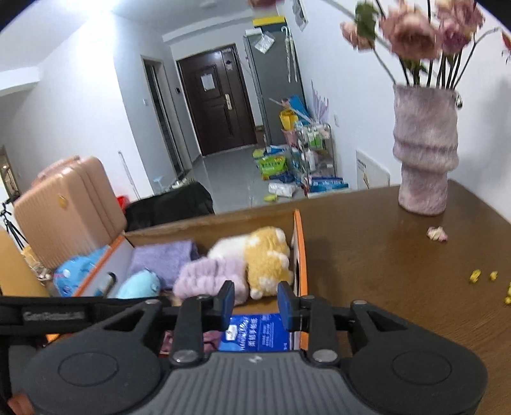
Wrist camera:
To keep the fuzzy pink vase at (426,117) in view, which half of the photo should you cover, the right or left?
left
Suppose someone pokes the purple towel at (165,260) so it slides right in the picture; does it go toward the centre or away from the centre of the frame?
toward the centre
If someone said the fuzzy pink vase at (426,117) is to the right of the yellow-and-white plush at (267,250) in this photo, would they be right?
yes
